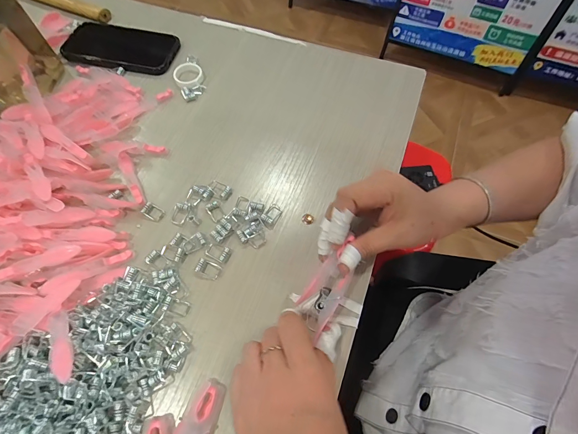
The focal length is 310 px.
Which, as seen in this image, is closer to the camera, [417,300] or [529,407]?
[529,407]

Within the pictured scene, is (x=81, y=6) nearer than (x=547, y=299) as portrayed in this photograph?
No

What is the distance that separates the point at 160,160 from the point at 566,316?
15.26 inches

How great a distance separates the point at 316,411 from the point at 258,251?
0.15 meters

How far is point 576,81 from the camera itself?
140.0 centimetres

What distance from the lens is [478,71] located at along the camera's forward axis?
4.891ft

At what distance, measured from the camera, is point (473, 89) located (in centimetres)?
151.3

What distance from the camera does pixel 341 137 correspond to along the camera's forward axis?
36.0 centimetres

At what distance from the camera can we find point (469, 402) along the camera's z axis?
8.88 inches

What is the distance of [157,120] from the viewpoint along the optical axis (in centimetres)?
38.2

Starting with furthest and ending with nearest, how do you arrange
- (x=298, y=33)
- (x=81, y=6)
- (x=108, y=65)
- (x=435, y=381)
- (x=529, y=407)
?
(x=298, y=33)
(x=81, y=6)
(x=108, y=65)
(x=435, y=381)
(x=529, y=407)

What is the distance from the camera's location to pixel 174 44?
432 mm

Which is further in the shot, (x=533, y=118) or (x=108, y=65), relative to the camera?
(x=533, y=118)

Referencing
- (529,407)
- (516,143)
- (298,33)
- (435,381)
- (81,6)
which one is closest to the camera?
(529,407)

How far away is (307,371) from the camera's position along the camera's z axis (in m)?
0.20

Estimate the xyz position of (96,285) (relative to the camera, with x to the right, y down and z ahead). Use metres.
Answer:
(-0.175, 0.063, 0.282)

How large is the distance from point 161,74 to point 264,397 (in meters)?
0.41

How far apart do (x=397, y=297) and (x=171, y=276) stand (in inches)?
12.53

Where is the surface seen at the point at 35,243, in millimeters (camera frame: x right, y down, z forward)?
(-234, 24, 287)

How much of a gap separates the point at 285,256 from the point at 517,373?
0.20m

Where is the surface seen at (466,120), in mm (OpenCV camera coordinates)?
(823, -444, 1436)

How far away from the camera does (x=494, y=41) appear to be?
1405 millimetres

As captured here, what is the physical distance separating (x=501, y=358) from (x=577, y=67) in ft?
5.85
